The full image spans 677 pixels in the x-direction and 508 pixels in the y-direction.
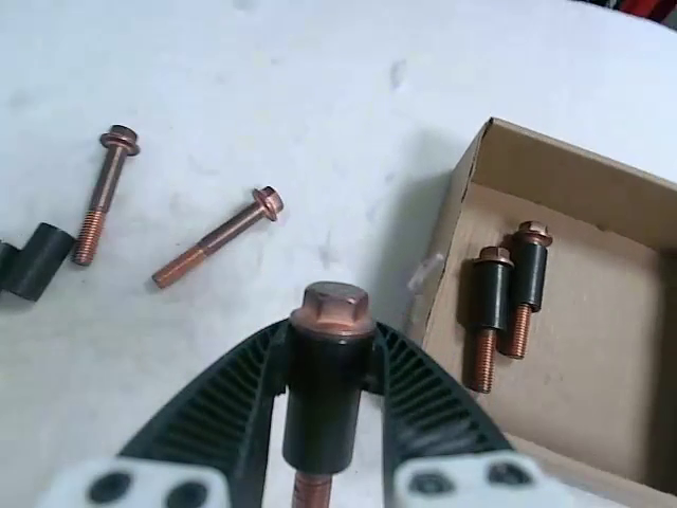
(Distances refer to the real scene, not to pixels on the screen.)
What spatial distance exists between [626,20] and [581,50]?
57mm

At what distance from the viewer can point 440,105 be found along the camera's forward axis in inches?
11.87

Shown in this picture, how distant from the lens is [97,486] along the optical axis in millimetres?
73

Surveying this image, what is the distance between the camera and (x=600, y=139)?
1.014 ft

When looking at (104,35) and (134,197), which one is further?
(104,35)

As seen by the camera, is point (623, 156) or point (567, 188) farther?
point (623, 156)

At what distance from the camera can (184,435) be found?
0.287 feet

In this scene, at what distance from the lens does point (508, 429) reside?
23.3cm

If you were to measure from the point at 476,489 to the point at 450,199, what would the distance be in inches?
7.63

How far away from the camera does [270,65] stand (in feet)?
0.969

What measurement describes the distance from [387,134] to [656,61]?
217 millimetres

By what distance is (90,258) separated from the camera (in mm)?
233

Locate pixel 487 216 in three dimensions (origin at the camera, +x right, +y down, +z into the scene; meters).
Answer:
(0.080, -0.022, 0.274)

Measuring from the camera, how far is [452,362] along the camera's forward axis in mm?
240

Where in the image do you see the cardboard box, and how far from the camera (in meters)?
(454,227), 0.216 meters

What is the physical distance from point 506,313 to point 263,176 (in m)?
0.148

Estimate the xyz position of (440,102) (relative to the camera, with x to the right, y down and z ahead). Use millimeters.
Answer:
(58, -96, 303)

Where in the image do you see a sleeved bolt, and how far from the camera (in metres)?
[330, 386], 0.119 metres

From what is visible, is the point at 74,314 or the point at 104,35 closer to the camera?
the point at 74,314
